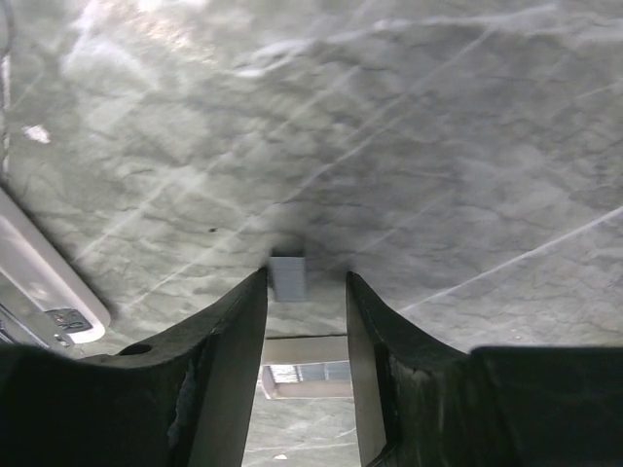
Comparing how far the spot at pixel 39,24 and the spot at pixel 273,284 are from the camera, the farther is the spot at pixel 273,284.
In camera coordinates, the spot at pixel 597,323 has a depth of 166 mm.
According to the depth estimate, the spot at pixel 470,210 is 130 mm from the camera.
